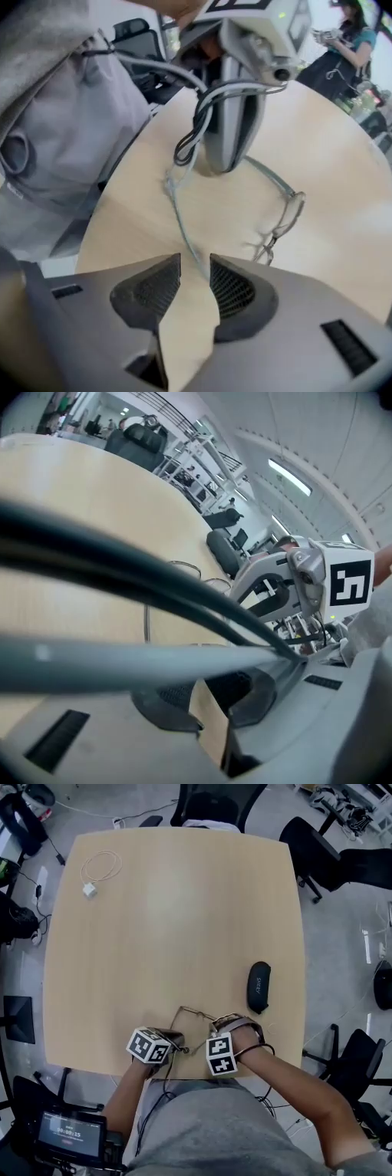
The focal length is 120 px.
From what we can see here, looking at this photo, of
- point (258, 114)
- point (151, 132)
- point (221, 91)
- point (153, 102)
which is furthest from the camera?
point (153, 102)

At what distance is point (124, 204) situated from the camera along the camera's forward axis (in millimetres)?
172

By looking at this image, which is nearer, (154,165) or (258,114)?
(258,114)

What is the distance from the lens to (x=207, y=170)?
17.8cm

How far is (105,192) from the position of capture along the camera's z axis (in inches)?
6.93

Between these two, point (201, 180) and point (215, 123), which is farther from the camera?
point (201, 180)

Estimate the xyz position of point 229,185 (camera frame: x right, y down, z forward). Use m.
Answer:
(0.050, -0.016, 0.171)

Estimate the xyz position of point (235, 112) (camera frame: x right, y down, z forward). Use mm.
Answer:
(37, -79, 92)

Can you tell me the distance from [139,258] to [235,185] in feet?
0.602

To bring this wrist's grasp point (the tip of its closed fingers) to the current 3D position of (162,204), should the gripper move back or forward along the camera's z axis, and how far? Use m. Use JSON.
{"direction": "forward", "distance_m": 0.065}

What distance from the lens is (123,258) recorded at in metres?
0.152

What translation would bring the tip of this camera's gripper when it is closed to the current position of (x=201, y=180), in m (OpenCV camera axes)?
(0.015, -0.079, 0.068)

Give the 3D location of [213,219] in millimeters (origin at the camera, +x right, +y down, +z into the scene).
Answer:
(24, 33, 160)

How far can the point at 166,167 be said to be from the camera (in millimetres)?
184

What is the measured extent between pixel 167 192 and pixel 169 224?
5.0cm

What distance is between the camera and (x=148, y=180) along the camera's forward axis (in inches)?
7.09

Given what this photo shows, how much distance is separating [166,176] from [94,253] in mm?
188

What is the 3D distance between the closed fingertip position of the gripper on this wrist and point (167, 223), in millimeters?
69

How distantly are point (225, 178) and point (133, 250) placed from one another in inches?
7.07

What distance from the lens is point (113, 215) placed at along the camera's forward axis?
0.167m

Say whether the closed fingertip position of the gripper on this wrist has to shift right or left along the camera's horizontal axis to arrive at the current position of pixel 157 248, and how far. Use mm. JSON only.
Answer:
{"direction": "left", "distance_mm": 49}

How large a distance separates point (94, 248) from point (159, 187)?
161 mm

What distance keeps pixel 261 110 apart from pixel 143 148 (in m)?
0.196

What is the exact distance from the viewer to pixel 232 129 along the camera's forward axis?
0.336ft

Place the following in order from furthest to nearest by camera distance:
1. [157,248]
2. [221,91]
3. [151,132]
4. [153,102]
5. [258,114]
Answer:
1. [153,102]
2. [151,132]
3. [157,248]
4. [258,114]
5. [221,91]

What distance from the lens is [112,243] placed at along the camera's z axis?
0.156 meters
